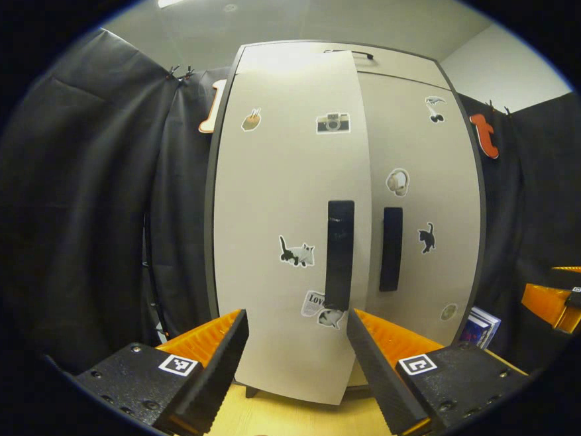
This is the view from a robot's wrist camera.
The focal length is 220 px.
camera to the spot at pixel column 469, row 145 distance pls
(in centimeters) Approx. 27.5cm
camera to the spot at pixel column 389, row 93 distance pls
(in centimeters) Approx. 30.6cm
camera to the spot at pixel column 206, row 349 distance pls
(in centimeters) Approx. 8.9cm
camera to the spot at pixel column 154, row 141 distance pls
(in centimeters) Approx. 65.7cm
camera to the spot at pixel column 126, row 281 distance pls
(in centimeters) Approx. 54.7cm
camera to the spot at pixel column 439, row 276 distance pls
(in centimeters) Approx. 28.2cm
